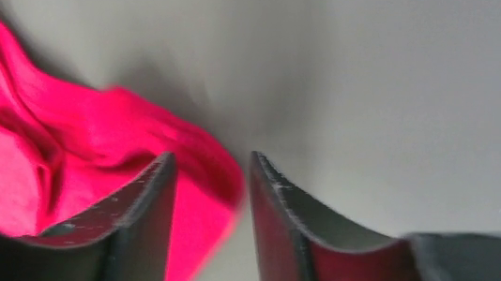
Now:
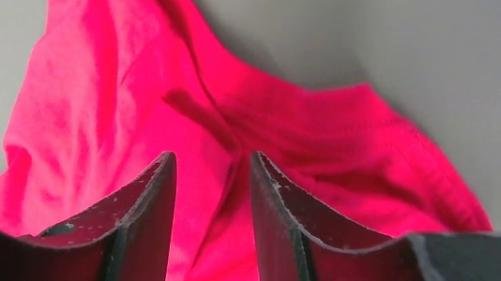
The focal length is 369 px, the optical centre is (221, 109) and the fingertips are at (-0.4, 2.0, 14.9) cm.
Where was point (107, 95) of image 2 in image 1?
out of view
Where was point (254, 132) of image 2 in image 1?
[72, 136]
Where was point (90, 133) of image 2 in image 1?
out of view
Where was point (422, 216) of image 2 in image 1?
[195, 188]
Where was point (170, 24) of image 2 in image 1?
out of view
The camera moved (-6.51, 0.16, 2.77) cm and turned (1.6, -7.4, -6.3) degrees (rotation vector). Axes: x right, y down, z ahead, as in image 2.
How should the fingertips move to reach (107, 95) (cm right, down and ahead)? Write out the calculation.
Match in image 1: out of view, so can't triangulate
Depth ≈ 18.5 cm
Right of the camera = (x - centre x) * depth / focal length = (107 - 221) * 18.5 / 369 = -5.7 cm
Down from the camera = (y - centre y) * depth / focal length = (95 - 109) * 18.5 / 369 = -0.7 cm
From the fingertips = (right, down, depth) - fingertips = (-5.7, -0.7, 18.5) - (-0.4, 2.0, 14.9) = (-5.3, -2.7, 3.6) cm
Between the fingers? no
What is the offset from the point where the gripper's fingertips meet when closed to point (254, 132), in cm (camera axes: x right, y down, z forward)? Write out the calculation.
Match in image 1: (72, 136)
Lens distortion: small
Without the rotation = (72, 136) rotated by (-1.6, 7.4, 6.3) degrees = (122, 132)
Disparity in x = 122 - 254 = -132 px
Pixels from centre = 122 - 221 = -99 px
Depth = (focal length * move right - pixels from centre * move ahead) / disparity = (369 * (-6.51) - (-99) * 2.77) / (-132) = (-2402.19 - (-274.23)) / (-132) = -2127.96 / (-132) = 16.1 cm
Right of the camera = (x - centre x) * depth / focal length = (254 - 221) * 16.1 / 369 = 1.4 cm
Down from the camera = (y - centre y) * depth / focal length = (132 - 109) * 16.1 / 369 = 1.0 cm
From the fingertips = (right, down, depth) - fingertips = (1.4, 1.0, 16.1) - (-0.4, 2.0, 14.9) = (1.8, -1.0, 1.2) cm
Between the fingers? no
